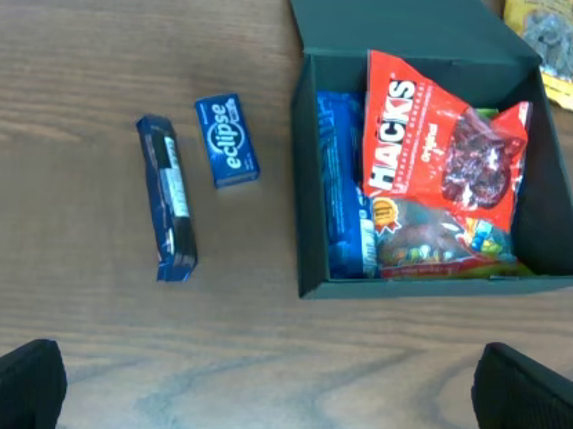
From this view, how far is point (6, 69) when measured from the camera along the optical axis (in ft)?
1.278

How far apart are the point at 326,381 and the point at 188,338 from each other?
0.368 ft

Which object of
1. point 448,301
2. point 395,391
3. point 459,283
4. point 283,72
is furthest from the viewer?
point 283,72

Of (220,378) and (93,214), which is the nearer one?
(220,378)

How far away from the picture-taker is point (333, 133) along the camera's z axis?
1.214ft

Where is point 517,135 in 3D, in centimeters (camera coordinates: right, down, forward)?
(19.3, -6.6, 38.3)

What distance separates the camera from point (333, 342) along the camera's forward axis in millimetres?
362

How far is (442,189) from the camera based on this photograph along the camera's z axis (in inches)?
14.20

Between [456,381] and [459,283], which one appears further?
[456,381]

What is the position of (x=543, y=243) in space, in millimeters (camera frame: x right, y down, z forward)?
(210, 24, 376)

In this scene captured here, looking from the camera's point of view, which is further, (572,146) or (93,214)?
(572,146)

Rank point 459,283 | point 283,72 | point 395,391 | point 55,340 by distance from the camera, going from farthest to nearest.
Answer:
point 283,72 → point 395,391 → point 55,340 → point 459,283

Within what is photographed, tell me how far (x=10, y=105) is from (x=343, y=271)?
1.049 feet

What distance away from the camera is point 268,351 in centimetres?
35.2

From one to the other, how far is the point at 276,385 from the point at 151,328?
0.106 m

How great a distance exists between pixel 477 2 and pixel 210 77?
0.288m

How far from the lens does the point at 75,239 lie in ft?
1.162

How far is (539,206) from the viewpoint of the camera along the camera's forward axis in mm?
380

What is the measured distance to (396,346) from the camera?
0.368 metres

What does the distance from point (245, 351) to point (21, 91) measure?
0.982 feet

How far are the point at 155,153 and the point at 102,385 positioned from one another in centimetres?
18.1

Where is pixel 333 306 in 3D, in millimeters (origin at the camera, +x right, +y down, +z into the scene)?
(38, 75, 370)

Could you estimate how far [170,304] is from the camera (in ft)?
1.152
